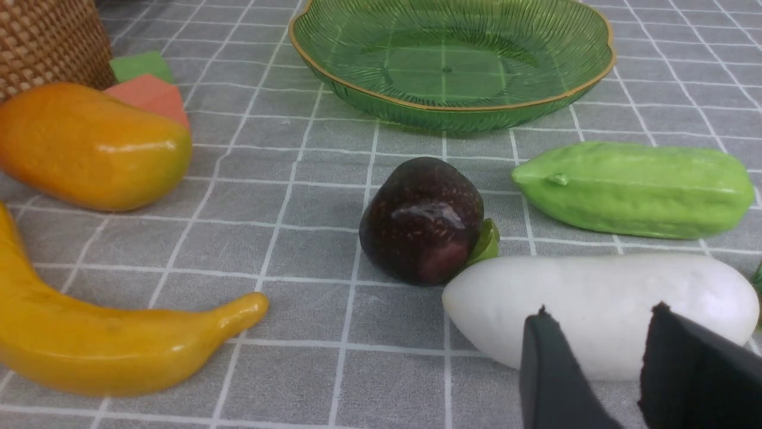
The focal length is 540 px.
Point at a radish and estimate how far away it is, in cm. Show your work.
Position in the image: (599, 292)
Opposite edges: (599, 256), (602, 380)
Apparent size = sqrt((602 - 599)^2 + (380 - 256)^2) = 124 px
True size: about 5.0 cm
Depth = focal length * true size / apparent size = 540 * 5.0 / 124 = 21.8 cm
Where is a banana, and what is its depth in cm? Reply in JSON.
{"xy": [91, 350], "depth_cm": 21.2}
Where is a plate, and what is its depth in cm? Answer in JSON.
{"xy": [461, 66], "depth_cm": 44.9}
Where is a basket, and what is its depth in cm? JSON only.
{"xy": [54, 37], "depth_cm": 34.9}
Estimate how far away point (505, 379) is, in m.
0.24
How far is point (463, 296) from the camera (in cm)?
22.4
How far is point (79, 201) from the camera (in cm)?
29.4
